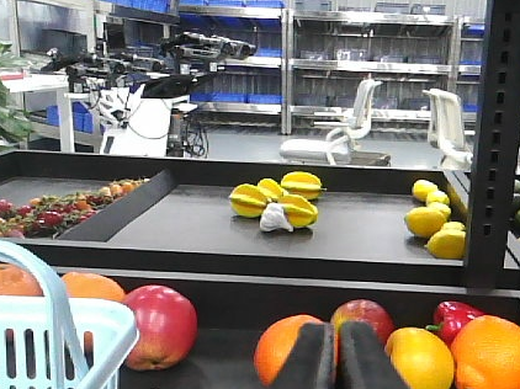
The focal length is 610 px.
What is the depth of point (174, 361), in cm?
70.6
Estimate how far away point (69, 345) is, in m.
0.396
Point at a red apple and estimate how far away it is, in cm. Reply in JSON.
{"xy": [166, 319], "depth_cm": 69.1}
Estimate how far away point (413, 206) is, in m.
1.494
